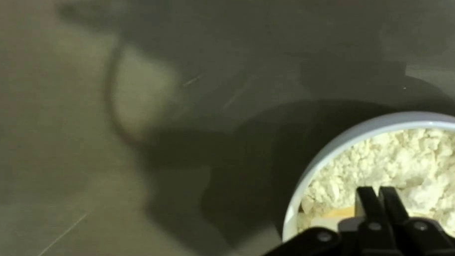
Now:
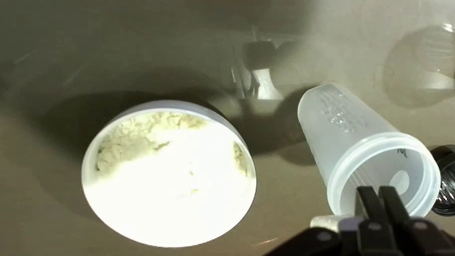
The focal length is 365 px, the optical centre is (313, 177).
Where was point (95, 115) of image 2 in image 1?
[297, 133]
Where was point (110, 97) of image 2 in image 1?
[322, 108]
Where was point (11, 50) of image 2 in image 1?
[214, 38]
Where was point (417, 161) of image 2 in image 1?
out of view
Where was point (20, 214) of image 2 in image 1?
out of view
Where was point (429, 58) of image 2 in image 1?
out of view
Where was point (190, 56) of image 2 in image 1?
[449, 48]
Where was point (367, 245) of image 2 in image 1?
on the gripper
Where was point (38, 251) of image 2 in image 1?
out of view
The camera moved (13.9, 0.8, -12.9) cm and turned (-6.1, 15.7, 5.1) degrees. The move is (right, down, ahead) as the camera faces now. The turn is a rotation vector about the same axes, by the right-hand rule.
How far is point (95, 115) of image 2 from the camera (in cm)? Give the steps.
Match in image 1: (297, 133)
Lens distortion: small
Corrected for the turn = (297, 133) rotated by (6.1, -15.7, -5.1) degrees = (186, 96)
Shift in x = 186 - 95 = 91 px
Pixels from centre = 186 - 313 = -127 px
Depth = (focal length · move right - pixels from centre · move ahead) / shift = (365 · 13.9 - (-127) · (-12.9)) / 91 = (5073.5 - 1638.3) / 91 = 3435.2 / 91 = 37.7 cm
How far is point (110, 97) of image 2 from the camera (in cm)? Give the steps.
Match in image 1: (322, 108)
Lens distortion: small
Corrected for the turn = (322, 108) rotated by (6.1, -15.7, -5.1) degrees = (210, 68)
Shift in x = 210 - 110 = 100 px
Pixels from centre = 210 - 313 = -103 px
Depth = (focal length · move right - pixels from centre · move ahead) / shift = (365 · 13.9 - (-103) · (-12.9)) / 100 = (5073.5 - 1328.7) / 100 = 3744.8 / 100 = 37.4 cm
